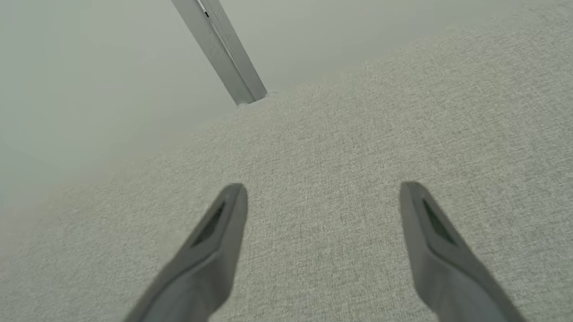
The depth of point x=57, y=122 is 85.3cm.
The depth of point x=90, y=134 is 86.6cm.
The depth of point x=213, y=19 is 69.8cm.
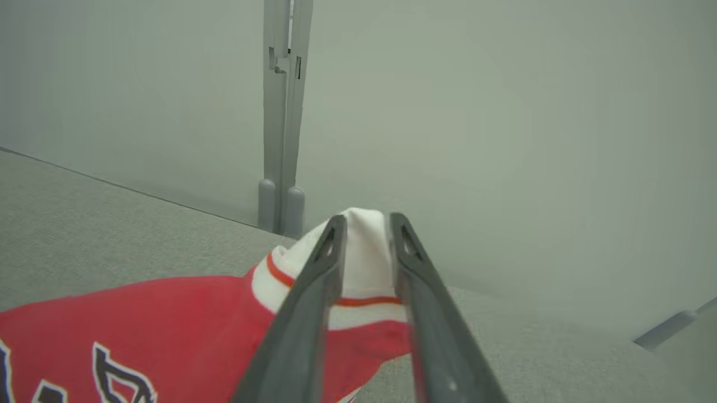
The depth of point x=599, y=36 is 36.2cm.
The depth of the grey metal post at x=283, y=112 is 51.9cm.
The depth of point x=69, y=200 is 29.4cm.
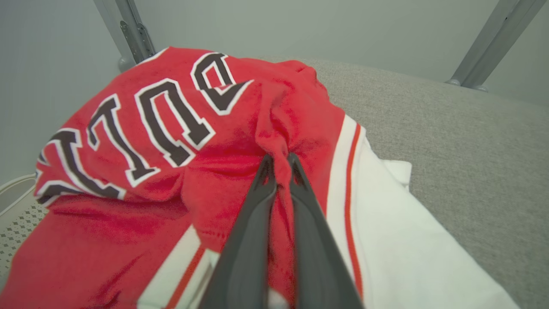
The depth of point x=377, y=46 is 50.6cm.
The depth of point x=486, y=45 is 42.5cm.
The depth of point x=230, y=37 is 62.8cm.
